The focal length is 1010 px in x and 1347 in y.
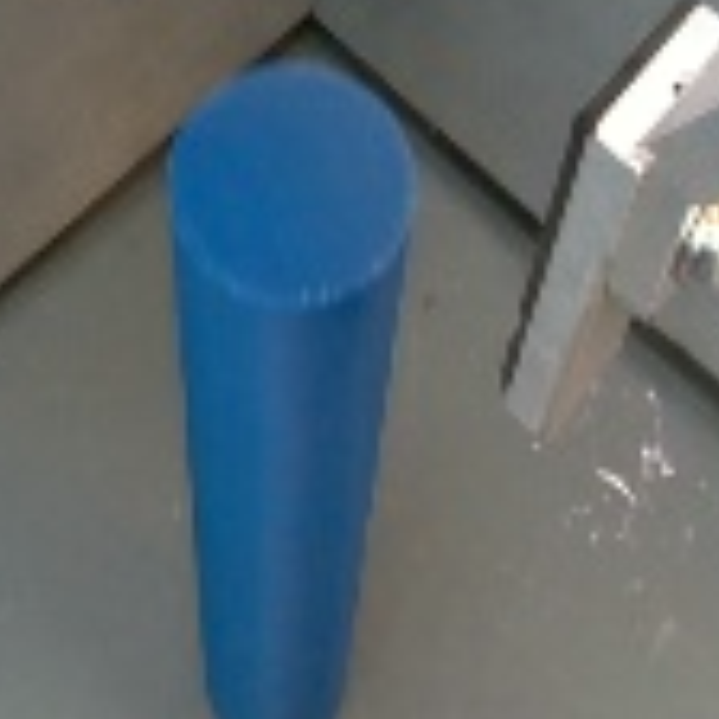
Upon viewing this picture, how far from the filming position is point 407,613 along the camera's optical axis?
0.968ft

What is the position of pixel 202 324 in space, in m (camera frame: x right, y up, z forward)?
(-0.026, 0.004, 0.164)

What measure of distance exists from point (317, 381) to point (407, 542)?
0.479 ft

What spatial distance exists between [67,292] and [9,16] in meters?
0.072

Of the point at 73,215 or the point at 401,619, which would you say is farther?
the point at 73,215

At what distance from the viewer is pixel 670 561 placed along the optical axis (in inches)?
12.24

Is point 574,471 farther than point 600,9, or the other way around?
point 600,9

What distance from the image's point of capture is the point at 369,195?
0.534 feet

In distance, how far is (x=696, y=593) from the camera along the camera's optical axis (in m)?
0.307

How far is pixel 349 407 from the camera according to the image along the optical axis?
6.94 inches

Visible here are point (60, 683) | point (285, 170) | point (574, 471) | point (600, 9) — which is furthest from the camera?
point (600, 9)

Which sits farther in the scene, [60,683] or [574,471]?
[574,471]

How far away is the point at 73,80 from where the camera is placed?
33.5 centimetres

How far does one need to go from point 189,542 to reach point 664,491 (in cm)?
14.6

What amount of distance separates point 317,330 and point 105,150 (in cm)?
21.1

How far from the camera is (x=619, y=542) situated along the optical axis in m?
0.312

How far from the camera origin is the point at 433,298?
0.347 metres

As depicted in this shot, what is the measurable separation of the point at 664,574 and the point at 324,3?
0.206 m

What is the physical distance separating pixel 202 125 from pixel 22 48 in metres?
0.186

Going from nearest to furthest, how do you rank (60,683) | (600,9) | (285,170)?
(285,170) → (60,683) → (600,9)

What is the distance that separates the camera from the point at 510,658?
292 millimetres

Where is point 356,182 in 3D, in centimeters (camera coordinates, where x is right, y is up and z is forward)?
(-0.1, 2.2, 16.4)

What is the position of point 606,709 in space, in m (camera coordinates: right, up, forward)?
(0.067, -0.072, 0.288)
